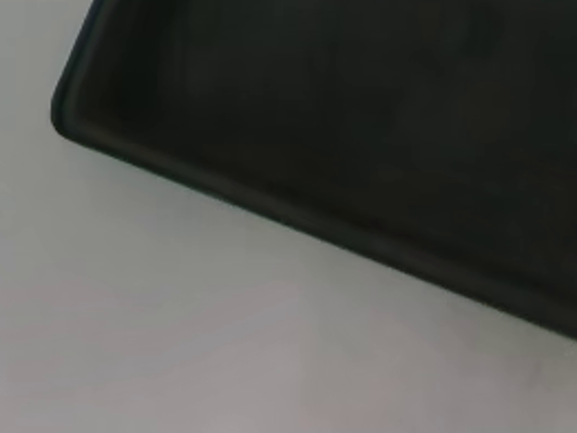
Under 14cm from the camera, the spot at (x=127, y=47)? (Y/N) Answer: N
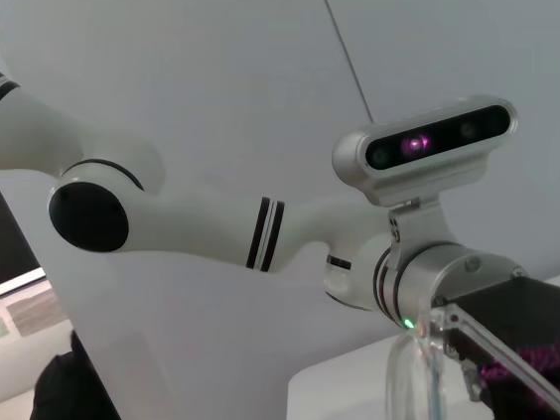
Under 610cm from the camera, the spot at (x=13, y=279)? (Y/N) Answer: Y
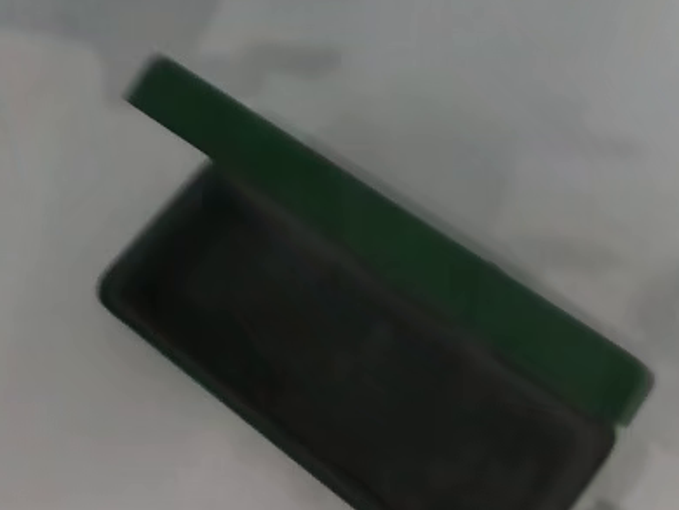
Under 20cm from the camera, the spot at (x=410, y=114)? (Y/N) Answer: N
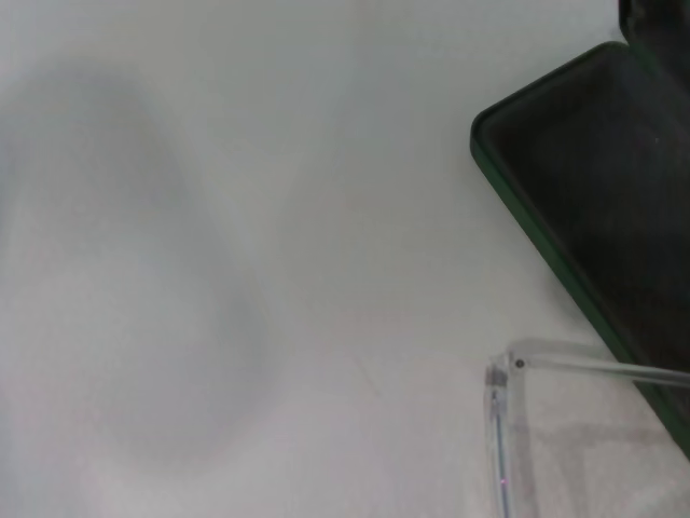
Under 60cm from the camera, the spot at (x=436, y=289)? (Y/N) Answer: Y
